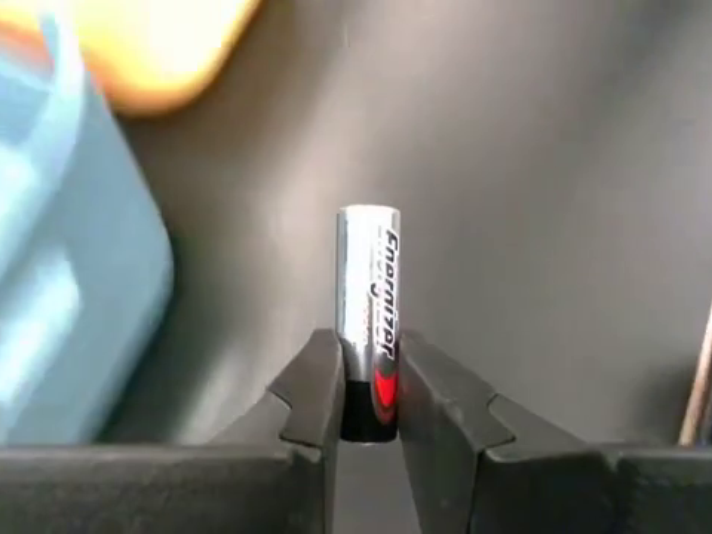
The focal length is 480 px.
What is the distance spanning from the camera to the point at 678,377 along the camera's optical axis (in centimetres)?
20.6

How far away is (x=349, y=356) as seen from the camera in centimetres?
9.7

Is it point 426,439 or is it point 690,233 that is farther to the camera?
point 690,233

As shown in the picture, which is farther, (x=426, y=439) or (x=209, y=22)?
(x=209, y=22)

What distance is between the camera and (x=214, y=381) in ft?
0.650

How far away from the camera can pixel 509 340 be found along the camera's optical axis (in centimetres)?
20.8

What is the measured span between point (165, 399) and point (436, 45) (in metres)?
0.216

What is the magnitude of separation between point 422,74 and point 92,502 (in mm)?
246

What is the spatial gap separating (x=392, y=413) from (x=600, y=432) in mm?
142

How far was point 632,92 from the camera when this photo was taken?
246 millimetres

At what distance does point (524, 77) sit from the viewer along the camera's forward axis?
24.7 centimetres

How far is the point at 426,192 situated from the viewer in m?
0.227

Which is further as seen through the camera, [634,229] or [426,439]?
[634,229]

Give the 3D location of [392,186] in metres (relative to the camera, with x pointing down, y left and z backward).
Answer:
(-0.038, -0.016, -0.227)

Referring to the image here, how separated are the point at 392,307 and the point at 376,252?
0.012 metres

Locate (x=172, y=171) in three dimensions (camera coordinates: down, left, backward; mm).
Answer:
(-46, 89, -225)

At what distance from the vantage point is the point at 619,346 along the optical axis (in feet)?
0.685

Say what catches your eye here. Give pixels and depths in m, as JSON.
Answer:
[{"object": "silver battery", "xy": [368, 298], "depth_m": 0.099}]
